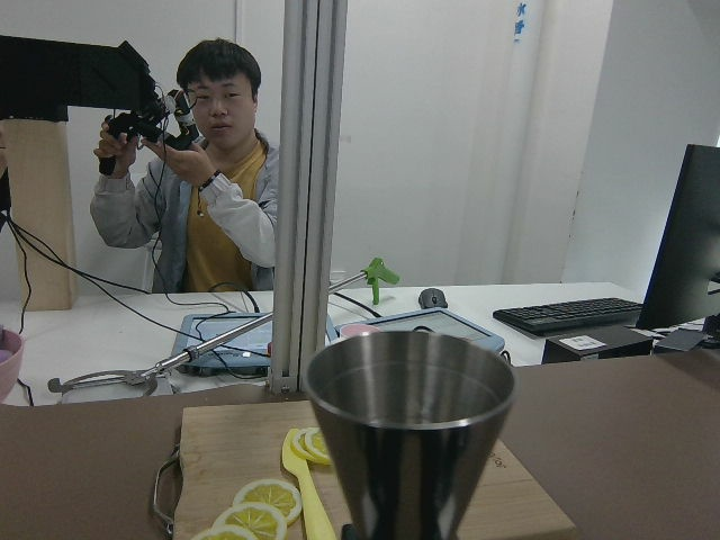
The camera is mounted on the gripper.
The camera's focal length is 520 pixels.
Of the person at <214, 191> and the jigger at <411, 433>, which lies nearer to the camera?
The jigger
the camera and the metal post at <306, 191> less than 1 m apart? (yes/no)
Yes
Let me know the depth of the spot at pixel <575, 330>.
1.24 m
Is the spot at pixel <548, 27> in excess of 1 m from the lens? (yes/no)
Yes
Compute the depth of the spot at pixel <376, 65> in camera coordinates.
2.52 m
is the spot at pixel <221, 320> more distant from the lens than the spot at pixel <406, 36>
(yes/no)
No
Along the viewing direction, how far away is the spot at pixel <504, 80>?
2.58 m
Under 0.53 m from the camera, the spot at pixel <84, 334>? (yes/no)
No
